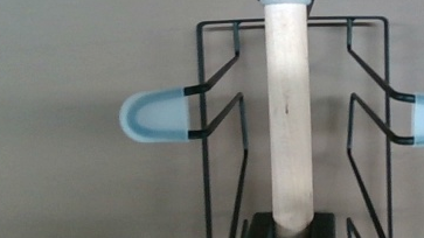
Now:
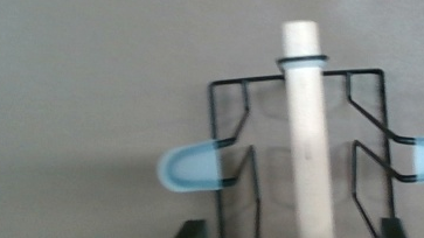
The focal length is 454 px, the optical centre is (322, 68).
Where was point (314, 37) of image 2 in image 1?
moved
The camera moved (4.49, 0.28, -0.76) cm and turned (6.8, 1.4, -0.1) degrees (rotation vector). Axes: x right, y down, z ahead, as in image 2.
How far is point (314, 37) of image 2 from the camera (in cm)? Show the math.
Same point in image 1: it moved, so can't triangulate
Depth by eye ≈ 22.0 cm
